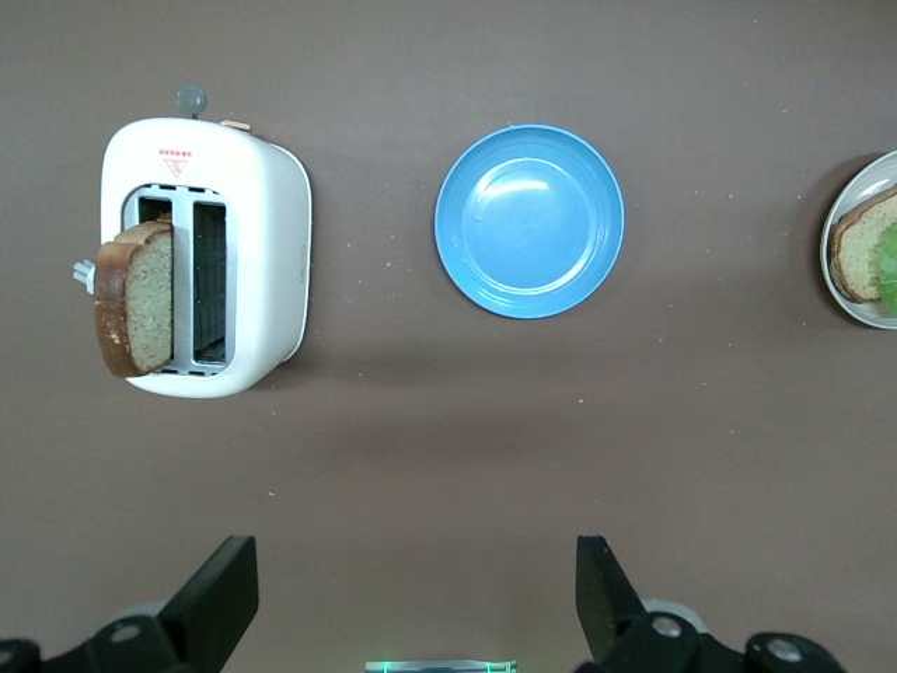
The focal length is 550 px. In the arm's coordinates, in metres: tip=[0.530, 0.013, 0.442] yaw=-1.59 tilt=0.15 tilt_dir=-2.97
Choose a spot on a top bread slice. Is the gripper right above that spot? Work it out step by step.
Top bread slice: at (135, 265)
Spot straight below the gripper: (432, 305)
Gap right in the picture ≈ -0.198 m
Gap up in the picture ≈ 0.068 m
Picture right, in the arm's axes = (cos(yaw), sin(yaw)) = (cos(-1.59), sin(-1.59)) = (-0.019, -1.000)
Picture up, in the arm's axes = (-sin(yaw), cos(yaw)) = (1.000, -0.019)
Move = gap right × picture right + gap up × picture up = -0.198 × (-0.019, -1.000) + 0.068 × (1.000, -0.019) = (0.072, 0.197) m
Target = tip + move = (0.530, 0.013) + (0.072, 0.197) = (0.602, 0.210) m
Length of the move = √(0.072² + 0.197²) = 0.210 m
Lined up (within 0.02 m)? 0.210 ≥ 0.02, so no
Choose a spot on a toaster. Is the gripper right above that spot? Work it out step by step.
Toaster: at (234, 192)
Spot straight below the gripper: (432, 305)
Gap right in the picture ≈ -0.147 m
Gap up in the picture ≈ 0.117 m
Picture right, in the arm's axes = (cos(yaw), sin(yaw)) = (cos(-1.59), sin(-1.59)) = (-0.019, -1.000)
Picture up, in the arm's axes = (-sin(yaw), cos(yaw)) = (1.000, -0.019)
Move = gap right × picture right + gap up × picture up = -0.147 × (-0.019, -1.000) + 0.117 × (1.000, -0.019) = (0.120, 0.145) m
Target = tip + move = (0.530, 0.013) + (0.120, 0.145) = (0.650, 0.158) m
Length of the move = √(0.120² + 0.145²) = 0.188 m
Lined up (within 0.02 m)? 0.188 ≥ 0.02, so no
